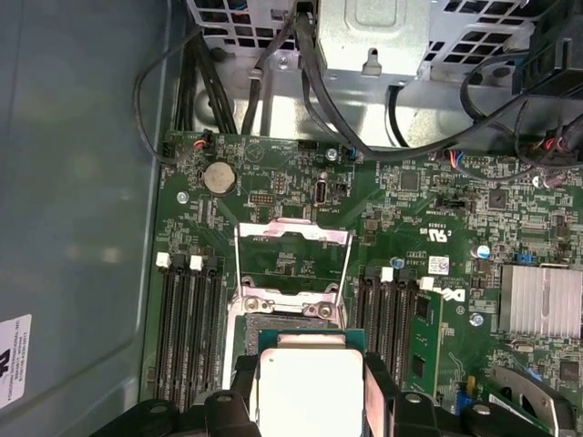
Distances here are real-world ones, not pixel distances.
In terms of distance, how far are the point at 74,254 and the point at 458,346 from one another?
22.4 cm

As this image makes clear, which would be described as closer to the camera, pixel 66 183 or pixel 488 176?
pixel 66 183

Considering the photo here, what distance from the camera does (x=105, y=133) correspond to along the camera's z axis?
0.558ft

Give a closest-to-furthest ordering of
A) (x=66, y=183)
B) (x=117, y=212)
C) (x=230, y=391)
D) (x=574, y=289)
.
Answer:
1. (x=230, y=391)
2. (x=66, y=183)
3. (x=117, y=212)
4. (x=574, y=289)

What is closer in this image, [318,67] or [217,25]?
[318,67]

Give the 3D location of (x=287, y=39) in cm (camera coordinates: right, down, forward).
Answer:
(-0.1, -11.7, 23.1)

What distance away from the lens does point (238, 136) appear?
0.238 m

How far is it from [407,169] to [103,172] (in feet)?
0.584

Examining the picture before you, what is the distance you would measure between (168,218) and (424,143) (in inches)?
7.10

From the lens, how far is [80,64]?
0.476 ft

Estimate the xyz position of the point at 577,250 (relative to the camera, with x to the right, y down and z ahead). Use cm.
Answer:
(18.6, 1.8, 23.1)

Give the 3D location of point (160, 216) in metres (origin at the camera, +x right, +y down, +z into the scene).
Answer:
(-0.084, -0.004, 0.235)

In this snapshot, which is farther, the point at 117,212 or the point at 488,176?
the point at 488,176

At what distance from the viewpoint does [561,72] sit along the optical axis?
16.4 cm

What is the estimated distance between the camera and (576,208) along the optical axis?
9.15 inches

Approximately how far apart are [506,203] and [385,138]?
3.51 inches

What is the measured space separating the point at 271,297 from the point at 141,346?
90 millimetres

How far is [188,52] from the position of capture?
25.1cm

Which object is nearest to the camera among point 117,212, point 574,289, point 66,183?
point 66,183

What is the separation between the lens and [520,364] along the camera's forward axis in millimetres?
228

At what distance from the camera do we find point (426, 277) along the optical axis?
0.211 meters

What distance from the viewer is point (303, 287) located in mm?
232

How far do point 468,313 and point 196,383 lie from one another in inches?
7.04
